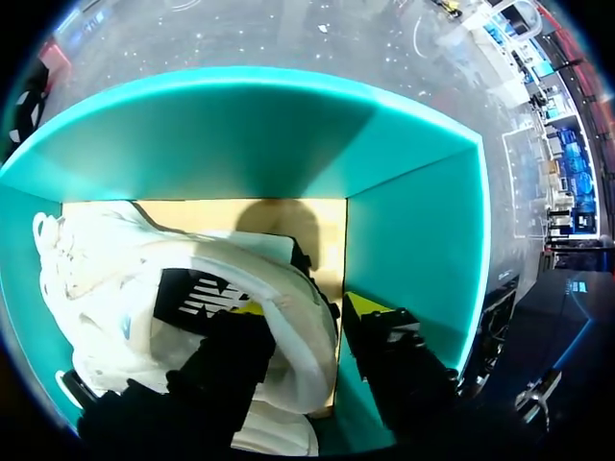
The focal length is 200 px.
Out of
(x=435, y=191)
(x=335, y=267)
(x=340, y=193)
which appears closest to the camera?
(x=435, y=191)

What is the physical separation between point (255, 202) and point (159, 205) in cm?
9.1

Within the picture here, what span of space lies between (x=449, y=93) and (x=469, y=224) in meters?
0.368

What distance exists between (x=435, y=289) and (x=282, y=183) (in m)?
0.103

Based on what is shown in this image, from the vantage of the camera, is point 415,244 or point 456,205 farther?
point 415,244

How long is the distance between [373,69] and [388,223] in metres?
0.235

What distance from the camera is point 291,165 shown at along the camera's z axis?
92 mm

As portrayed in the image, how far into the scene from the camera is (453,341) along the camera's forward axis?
6.1cm

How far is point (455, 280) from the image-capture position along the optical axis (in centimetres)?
6.8

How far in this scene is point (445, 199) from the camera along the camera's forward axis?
7.6cm

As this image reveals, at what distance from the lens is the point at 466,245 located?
2.52 inches

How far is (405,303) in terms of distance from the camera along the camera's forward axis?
9.9 cm

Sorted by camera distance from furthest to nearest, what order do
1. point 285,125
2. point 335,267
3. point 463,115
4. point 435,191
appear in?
point 463,115 > point 335,267 > point 435,191 > point 285,125

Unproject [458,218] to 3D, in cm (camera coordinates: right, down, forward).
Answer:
(6.0, -0.1, 6.8)

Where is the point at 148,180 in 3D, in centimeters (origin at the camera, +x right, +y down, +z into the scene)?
(-9.9, -2.5, 9.2)

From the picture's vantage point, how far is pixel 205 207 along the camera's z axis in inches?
6.11

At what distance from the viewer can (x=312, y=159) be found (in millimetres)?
86

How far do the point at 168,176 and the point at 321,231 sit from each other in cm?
12.8

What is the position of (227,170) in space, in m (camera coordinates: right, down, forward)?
(-0.042, -0.025, 0.094)

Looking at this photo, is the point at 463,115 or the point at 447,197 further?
the point at 463,115

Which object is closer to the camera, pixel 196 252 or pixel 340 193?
pixel 196 252

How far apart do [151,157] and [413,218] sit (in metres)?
0.130

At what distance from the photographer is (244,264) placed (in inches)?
3.37
